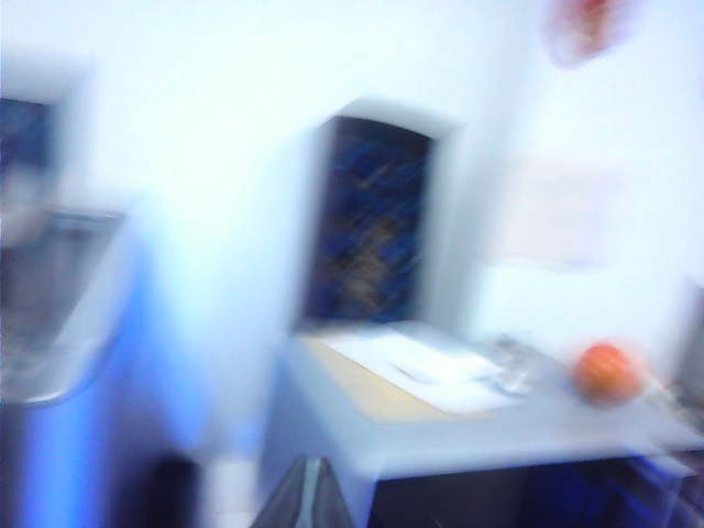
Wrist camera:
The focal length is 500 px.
depth gap the spot at x=178, y=462 vs the orange @ x=605, y=371:
35.0 centimeters.
the spot at x=444, y=121 depth:
103.7 centimeters.
which nearer the spot at x=106, y=182 or the spot at x=543, y=361:
The spot at x=543, y=361.
camera depth of the spot at x=325, y=389:
50.1 centimeters.
